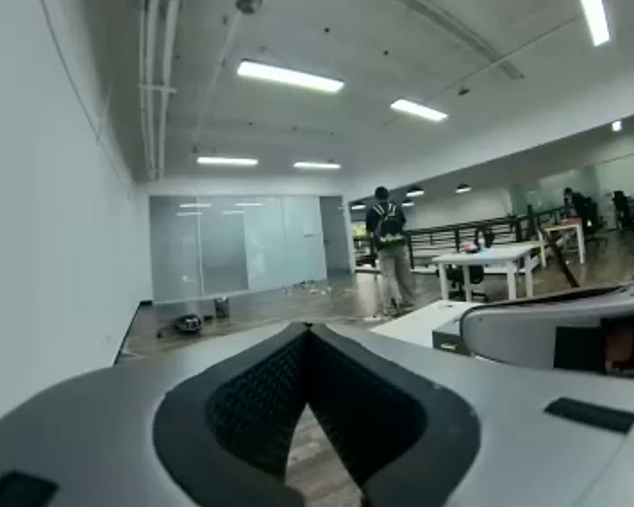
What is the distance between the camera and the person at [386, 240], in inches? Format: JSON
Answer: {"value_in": 136.4}
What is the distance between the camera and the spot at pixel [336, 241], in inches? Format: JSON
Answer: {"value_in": 269.3}
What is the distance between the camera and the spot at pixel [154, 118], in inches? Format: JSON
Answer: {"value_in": 110.2}
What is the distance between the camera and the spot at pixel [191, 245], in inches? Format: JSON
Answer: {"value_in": 212.4}
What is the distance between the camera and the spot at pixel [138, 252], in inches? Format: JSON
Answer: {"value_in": 184.2}
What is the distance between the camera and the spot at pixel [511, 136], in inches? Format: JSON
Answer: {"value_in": 149.9}
